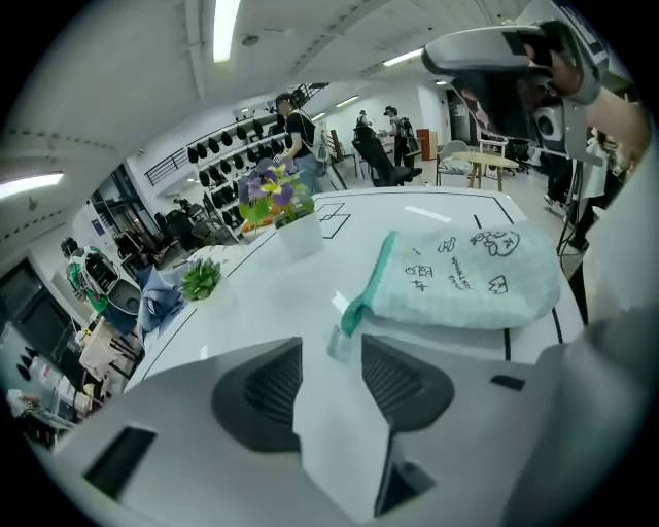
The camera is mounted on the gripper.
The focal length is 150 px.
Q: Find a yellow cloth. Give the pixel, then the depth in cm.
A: I can't find the yellow cloth in this picture.
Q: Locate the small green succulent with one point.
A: (200, 276)
